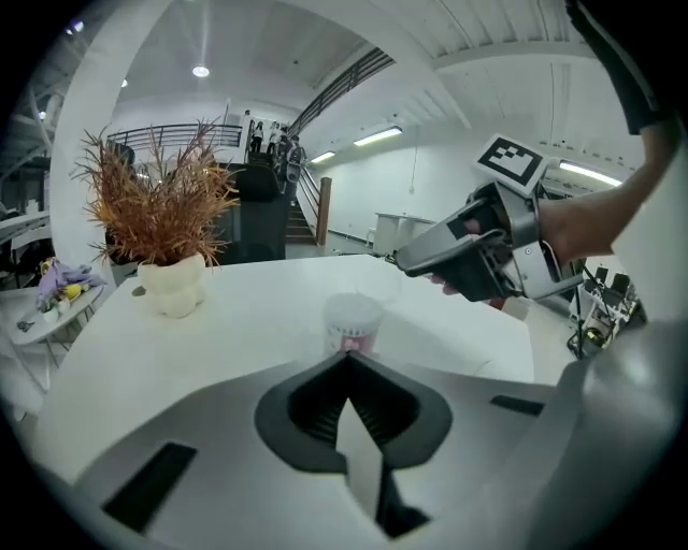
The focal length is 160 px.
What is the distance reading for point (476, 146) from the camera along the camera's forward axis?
62.70 inches

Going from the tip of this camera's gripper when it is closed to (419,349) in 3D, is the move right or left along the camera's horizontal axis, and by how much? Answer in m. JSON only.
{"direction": "right", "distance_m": 0.098}

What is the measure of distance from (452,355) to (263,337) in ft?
0.885

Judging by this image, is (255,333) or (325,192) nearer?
(255,333)

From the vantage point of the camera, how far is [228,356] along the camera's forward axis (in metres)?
0.153

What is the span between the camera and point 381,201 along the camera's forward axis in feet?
10.462

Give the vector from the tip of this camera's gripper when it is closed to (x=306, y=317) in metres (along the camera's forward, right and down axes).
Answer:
(0.141, -0.072, 0.016)

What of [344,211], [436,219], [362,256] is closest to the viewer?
[362,256]

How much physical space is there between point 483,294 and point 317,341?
0.704 feet

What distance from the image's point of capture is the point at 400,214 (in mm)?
2890

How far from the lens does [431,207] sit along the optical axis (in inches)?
94.34

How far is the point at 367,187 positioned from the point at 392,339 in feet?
12.522

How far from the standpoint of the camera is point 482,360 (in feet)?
0.622

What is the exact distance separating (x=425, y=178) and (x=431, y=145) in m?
0.604

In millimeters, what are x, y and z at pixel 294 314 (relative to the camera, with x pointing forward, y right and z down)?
(254, -86, 66)

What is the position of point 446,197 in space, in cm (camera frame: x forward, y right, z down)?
(216.3, 155.9, -120.7)

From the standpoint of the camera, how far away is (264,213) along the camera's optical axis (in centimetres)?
74.8

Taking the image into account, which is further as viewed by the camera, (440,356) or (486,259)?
(440,356)

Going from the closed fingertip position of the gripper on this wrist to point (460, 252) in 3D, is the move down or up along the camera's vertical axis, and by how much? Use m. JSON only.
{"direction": "up", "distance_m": 0.074}

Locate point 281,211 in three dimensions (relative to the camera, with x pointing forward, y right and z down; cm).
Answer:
(79.2, -34.7, -33.5)

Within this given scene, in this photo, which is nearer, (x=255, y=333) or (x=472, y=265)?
(x=472, y=265)

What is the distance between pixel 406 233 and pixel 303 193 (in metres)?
2.508

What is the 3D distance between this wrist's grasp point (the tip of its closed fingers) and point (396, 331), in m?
0.160

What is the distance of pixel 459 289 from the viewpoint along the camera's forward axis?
17.1 cm

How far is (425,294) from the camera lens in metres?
0.381

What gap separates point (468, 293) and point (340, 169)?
4817 mm

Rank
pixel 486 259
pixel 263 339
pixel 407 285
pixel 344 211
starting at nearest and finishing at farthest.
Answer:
pixel 486 259 → pixel 263 339 → pixel 407 285 → pixel 344 211
